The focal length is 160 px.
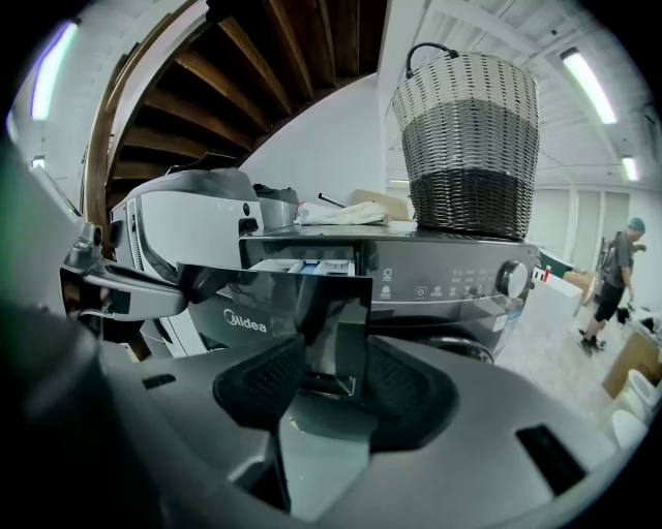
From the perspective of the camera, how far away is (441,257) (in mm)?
193

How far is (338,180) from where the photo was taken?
4.984ft

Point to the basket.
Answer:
(472, 133)

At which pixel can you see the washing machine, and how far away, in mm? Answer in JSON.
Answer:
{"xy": [455, 277], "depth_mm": 196}

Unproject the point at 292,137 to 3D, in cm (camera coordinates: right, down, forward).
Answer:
(-43.1, -127.9, 133.3)

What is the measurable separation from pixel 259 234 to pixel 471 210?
421 mm

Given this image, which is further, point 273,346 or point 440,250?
point 440,250

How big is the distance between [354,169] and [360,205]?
1302 millimetres

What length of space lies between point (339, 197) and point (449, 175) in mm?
1419

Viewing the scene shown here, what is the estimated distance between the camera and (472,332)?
0.690 ft

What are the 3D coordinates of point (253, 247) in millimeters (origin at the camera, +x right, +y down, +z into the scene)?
(-135, -24, 246)

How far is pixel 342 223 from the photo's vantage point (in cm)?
43.4

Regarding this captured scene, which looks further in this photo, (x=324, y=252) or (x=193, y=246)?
(x=193, y=246)

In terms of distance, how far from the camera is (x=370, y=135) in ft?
4.49

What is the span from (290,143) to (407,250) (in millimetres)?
1763

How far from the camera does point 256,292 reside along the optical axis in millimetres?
113

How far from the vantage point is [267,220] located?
41.98 inches

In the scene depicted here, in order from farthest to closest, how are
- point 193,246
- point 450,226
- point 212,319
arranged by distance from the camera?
1. point 193,246
2. point 450,226
3. point 212,319

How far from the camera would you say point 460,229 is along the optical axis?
0.28 metres
